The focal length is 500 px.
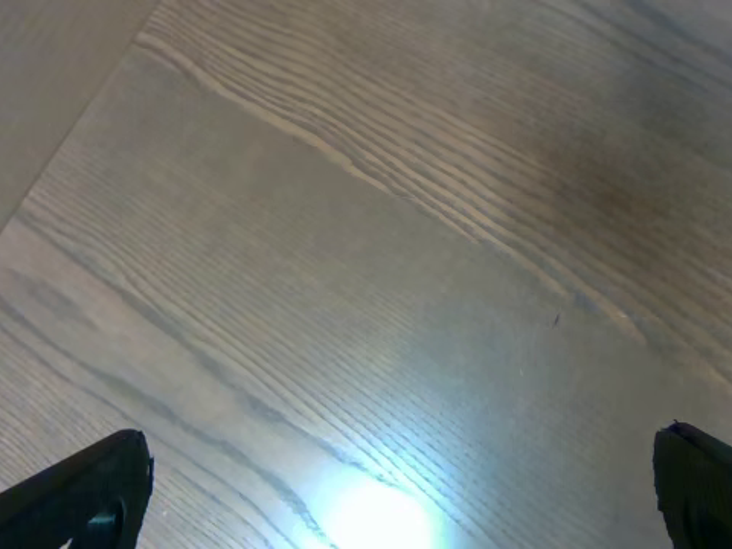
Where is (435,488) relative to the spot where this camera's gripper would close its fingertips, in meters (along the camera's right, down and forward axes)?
(0.041, 0.120, 0.257)

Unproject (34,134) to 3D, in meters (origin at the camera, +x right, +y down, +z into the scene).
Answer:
(-0.287, -0.122, 0.461)

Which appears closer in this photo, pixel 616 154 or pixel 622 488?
pixel 622 488

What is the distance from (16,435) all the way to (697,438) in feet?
1.702

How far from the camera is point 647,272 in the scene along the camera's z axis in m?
0.335

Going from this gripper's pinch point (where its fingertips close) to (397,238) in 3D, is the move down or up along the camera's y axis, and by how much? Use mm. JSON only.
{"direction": "up", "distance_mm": 62}

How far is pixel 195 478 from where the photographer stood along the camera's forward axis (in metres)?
0.400

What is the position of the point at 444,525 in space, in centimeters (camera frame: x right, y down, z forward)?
(5.6, 17.9, 34.7)

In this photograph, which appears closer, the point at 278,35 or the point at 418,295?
the point at 418,295

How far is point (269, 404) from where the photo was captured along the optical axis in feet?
1.290

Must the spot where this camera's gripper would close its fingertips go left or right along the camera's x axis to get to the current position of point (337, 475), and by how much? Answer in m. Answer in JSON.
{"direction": "left", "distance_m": 0.029}

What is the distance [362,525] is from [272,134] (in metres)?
0.316

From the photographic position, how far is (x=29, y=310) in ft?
1.513

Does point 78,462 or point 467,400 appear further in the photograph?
point 467,400

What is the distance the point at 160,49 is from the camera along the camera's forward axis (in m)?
0.468

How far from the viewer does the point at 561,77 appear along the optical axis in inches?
14.60

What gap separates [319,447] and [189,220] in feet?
0.711

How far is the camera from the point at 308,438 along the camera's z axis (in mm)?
381

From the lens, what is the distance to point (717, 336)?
1.042 ft

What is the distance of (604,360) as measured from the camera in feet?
1.098

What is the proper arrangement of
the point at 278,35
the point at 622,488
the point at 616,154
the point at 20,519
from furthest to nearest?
the point at 278,35 > the point at 616,154 > the point at 622,488 > the point at 20,519

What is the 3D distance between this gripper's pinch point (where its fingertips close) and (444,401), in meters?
0.276

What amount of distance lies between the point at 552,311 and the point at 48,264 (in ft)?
1.413

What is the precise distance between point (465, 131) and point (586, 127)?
0.301 ft

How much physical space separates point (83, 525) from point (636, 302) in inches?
13.64

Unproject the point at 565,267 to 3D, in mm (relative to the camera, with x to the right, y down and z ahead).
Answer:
(146, -5, 350)

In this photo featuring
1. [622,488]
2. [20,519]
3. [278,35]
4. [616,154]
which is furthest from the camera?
[278,35]
